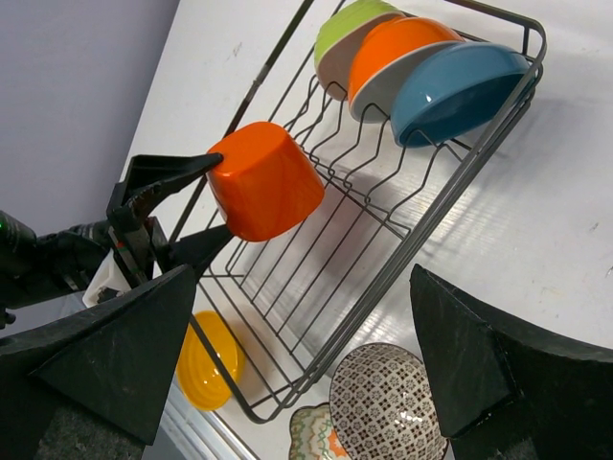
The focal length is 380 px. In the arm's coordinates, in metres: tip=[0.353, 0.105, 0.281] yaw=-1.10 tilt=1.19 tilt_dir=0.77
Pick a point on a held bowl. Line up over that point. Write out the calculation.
Held bowl: pixel (265, 181)
Spot straight below the gripper: (472, 296)
Gap right in the image ≈ -0.137 m
Gap up in the image ≈ 0.101 m
Image right, in the arm's axes = (cos(yaw), sin(yaw)) = (cos(-1.10), sin(-1.10)) = (0.454, -0.891)
Image up, in the arm's axes = (-sin(yaw), cos(yaw)) = (0.891, 0.454)
Move = gap right × image right + gap up × image up = -0.137 × (0.454, -0.891) + 0.101 × (0.891, 0.454) = (0.028, 0.168) m
New position = tip + move = (0.353, 0.105) + (0.028, 0.168) = (0.381, 0.273) m
Length of the move = √(0.028² + 0.168²) = 0.170 m
Already lined up (within 0.02 m)? 0.170 ≥ 0.02, so no
